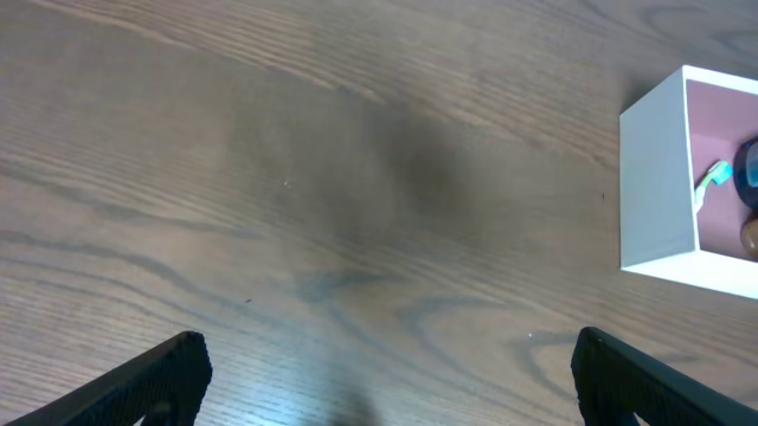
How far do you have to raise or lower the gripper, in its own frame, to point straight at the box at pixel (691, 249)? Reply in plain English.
The gripper's vertical error to the box at pixel (691, 249), expressed in its own frame, is 3.6 inches down.
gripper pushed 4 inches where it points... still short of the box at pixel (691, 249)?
Yes.
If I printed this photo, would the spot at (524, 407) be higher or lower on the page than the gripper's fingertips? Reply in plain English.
The spot at (524, 407) is lower in the photo.
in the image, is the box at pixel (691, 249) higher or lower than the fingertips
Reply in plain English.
The box at pixel (691, 249) is higher in the image.
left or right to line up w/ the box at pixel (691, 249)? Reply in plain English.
To center on the box at pixel (691, 249), the arm must translate right.
